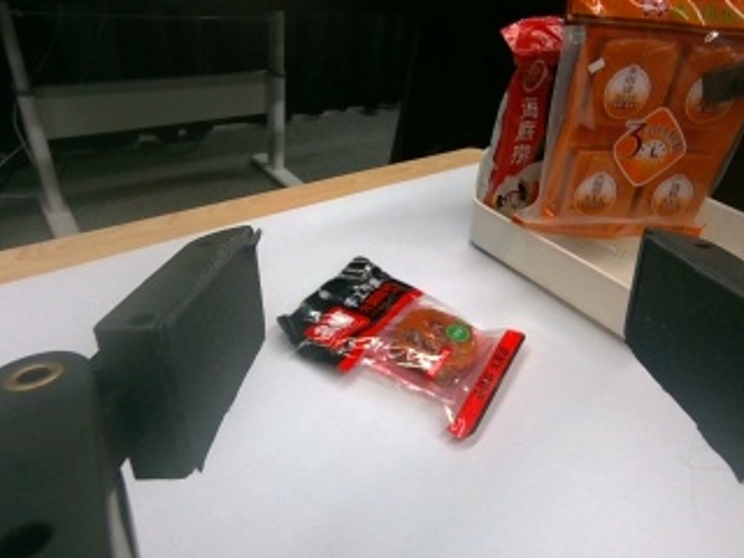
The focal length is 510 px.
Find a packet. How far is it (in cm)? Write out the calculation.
Pixel: (410, 338)
Edges: (315, 291), (496, 391)
Apparent span = sqrt((496 - 315)^2 + (391 - 291)^2) = 207 px
True span: about 15.5 cm
Depth = focal length * true span / apparent span = 510 * 15.5 / 207 = 38.2 cm
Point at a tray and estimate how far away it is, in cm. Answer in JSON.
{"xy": [573, 261], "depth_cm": 41.0}
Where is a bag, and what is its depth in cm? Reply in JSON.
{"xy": [628, 119], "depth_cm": 37.7}
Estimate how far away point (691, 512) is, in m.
0.29
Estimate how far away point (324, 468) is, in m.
0.28
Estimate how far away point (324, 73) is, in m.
2.44
